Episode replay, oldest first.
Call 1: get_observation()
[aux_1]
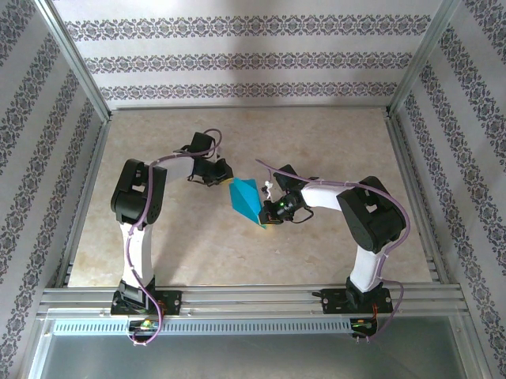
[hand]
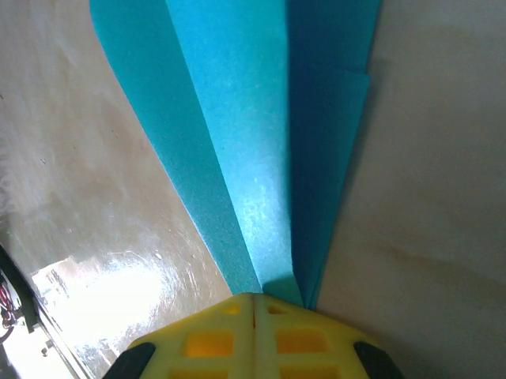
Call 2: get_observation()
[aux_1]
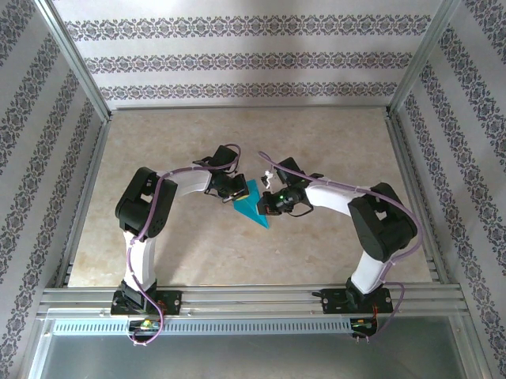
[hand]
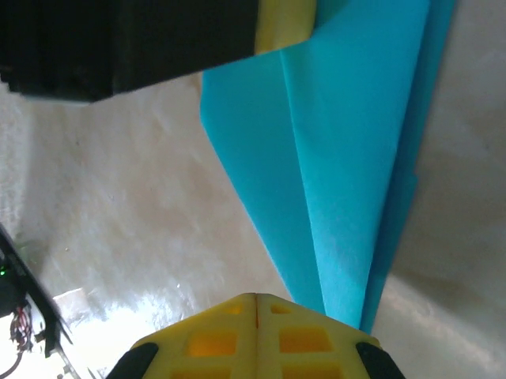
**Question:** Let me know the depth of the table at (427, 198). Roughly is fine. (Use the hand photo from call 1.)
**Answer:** Roughly 6 centimeters.

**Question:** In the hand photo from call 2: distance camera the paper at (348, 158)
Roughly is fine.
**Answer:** Roughly 11 centimeters.

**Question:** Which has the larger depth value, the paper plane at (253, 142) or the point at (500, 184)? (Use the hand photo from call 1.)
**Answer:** The paper plane at (253, 142).

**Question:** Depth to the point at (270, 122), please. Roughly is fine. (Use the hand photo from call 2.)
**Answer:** Roughly 13 centimeters.

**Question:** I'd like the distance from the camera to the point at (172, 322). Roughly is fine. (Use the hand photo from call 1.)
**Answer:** Roughly 13 centimeters.

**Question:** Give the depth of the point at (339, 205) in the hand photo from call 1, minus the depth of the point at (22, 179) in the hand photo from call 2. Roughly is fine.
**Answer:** -26 centimeters.

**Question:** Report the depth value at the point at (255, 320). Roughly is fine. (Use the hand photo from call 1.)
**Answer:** Roughly 7 centimeters.

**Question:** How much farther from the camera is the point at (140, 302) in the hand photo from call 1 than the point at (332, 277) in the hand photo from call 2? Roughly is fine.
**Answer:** 3 centimeters.

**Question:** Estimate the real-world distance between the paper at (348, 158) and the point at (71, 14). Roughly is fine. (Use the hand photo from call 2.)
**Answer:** Roughly 9 centimeters.

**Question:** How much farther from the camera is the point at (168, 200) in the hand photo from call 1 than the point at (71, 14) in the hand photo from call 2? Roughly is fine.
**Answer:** 5 centimeters.

